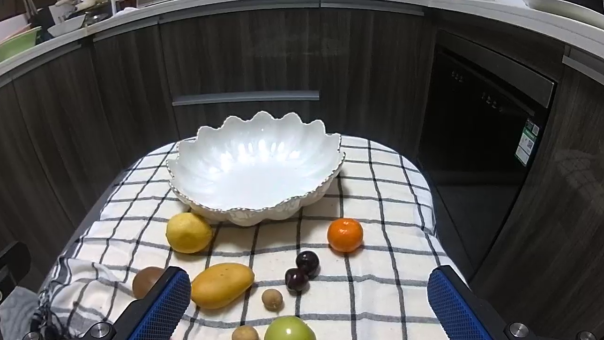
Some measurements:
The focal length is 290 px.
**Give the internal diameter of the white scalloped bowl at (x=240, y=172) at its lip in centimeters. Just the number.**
27

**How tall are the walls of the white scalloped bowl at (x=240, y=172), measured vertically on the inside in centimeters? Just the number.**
6

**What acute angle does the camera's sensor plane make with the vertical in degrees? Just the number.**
33

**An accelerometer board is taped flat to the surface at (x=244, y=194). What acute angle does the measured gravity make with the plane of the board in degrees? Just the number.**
90

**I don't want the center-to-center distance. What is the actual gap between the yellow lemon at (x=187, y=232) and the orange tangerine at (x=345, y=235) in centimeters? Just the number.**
15

